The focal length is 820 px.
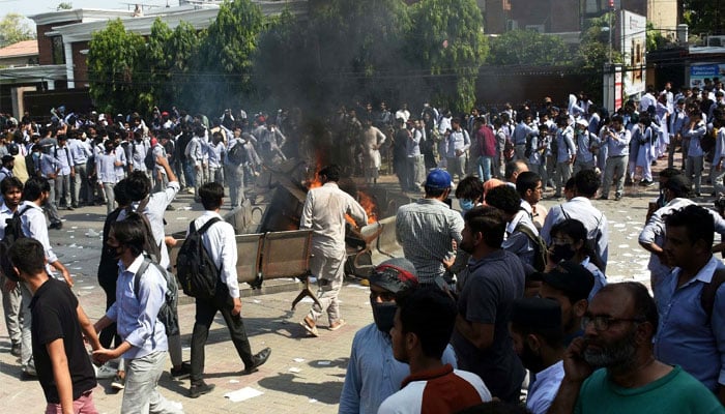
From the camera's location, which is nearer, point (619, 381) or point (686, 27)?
point (619, 381)

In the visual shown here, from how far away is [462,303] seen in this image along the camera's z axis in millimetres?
4289

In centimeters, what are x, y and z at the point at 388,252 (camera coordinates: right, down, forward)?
(37, 63, 1142)

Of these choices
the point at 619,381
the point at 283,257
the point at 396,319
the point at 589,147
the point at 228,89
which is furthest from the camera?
the point at 228,89

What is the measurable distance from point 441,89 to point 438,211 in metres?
22.8

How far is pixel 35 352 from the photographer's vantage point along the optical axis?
170 inches

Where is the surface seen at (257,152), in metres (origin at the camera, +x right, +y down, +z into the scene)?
(-2.37, -1.22, 18.41)

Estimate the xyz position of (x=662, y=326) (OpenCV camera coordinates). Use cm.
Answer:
(144, 58, 393)

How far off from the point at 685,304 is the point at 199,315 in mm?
3966

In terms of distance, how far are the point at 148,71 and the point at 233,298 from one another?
36321mm

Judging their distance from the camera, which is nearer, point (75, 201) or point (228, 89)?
point (75, 201)

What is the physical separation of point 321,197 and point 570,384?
550 centimetres

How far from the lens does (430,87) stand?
27672mm

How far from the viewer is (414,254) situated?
239 inches

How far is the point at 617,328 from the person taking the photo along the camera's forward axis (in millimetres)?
2635

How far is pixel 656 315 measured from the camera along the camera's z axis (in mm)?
2705

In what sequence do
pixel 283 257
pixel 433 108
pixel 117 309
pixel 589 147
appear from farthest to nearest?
pixel 433 108 → pixel 589 147 → pixel 283 257 → pixel 117 309

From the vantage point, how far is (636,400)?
8.31 feet

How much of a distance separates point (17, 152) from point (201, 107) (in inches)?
788

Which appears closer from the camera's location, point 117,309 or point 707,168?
point 117,309

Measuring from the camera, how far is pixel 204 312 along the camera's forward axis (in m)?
6.58

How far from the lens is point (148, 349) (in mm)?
5059

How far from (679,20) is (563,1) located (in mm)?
9149
